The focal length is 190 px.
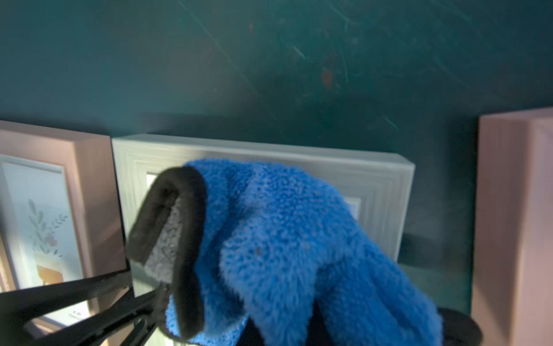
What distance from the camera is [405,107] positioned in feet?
0.30

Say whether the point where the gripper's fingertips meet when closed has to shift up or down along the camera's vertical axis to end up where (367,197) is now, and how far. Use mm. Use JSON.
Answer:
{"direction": "up", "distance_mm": 38}

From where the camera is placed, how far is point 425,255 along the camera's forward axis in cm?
10.6

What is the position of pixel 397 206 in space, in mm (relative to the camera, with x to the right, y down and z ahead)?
(55, 16, 86)

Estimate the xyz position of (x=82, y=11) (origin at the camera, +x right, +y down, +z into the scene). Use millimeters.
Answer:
(-117, -88, 117)

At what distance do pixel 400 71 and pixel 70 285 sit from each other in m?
0.21

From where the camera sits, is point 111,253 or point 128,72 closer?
point 128,72

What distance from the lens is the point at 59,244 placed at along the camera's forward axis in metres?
0.14

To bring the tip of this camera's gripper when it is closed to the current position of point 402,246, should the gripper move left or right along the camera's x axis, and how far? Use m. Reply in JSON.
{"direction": "right", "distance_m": 0.070}

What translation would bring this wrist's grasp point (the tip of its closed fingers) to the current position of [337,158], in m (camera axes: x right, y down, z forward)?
(0.028, -0.055, -0.006)

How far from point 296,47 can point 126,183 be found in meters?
0.12

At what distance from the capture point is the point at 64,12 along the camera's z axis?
0.12 meters

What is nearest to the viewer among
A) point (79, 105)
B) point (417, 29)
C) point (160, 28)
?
point (417, 29)

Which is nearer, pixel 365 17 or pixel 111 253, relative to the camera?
pixel 365 17

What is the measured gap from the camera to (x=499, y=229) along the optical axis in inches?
3.20

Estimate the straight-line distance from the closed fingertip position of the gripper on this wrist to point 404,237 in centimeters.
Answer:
7.3

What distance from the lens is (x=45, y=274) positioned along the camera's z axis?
0.15 m

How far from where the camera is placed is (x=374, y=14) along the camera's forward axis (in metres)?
0.09

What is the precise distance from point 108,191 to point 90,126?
4.5 cm

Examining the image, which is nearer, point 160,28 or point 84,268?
point 160,28

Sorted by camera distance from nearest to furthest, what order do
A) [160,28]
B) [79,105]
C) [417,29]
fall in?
[417,29], [160,28], [79,105]

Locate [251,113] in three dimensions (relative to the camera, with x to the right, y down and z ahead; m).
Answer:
(-0.013, -0.028, 0.108)

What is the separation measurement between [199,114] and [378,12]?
0.10 m

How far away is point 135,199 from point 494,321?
19.5 centimetres

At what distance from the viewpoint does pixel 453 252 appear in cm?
10.2

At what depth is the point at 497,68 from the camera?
0.266 ft

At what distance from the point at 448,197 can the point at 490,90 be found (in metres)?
0.05
